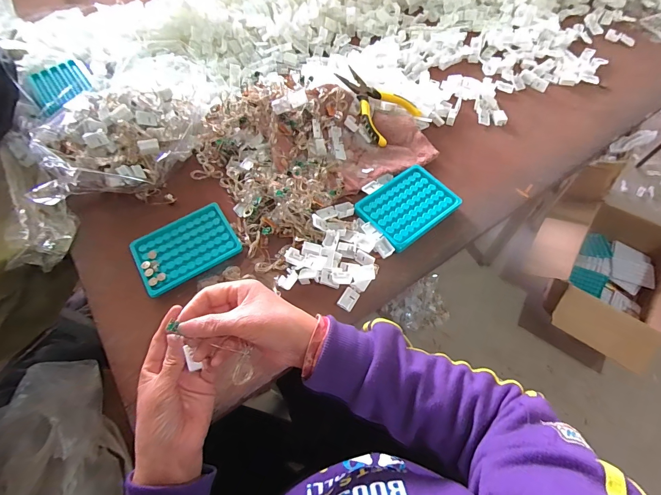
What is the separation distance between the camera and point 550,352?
1.114 m

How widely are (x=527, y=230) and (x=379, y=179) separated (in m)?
0.994

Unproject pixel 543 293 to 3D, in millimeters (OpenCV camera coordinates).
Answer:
(747, 163, 1193)

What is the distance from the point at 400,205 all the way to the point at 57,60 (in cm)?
76.2

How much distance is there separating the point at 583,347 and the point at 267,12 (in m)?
1.327

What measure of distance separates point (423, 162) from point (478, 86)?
0.233m

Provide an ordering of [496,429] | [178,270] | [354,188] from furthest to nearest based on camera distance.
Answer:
[354,188], [178,270], [496,429]

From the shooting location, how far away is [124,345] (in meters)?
0.425

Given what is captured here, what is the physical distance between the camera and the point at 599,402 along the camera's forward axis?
104.6 cm

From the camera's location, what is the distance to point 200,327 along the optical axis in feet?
0.983

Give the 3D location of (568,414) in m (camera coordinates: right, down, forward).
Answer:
(0.737, 0.518, 1.051)

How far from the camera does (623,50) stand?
71.3 centimetres

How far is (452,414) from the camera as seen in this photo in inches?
11.28

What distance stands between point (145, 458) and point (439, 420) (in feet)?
0.835

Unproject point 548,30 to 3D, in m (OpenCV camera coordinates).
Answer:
(0.461, -0.460, 0.718)

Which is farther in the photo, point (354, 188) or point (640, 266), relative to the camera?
point (640, 266)

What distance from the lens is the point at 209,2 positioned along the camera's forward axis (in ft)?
2.428

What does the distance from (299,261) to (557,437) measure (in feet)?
1.043

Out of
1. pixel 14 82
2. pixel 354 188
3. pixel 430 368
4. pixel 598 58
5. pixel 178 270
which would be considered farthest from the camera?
pixel 598 58

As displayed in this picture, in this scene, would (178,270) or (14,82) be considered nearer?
(178,270)

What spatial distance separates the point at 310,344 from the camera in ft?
0.976

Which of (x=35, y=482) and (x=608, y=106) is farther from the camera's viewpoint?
(x=608, y=106)

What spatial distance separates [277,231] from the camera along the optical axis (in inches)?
19.30
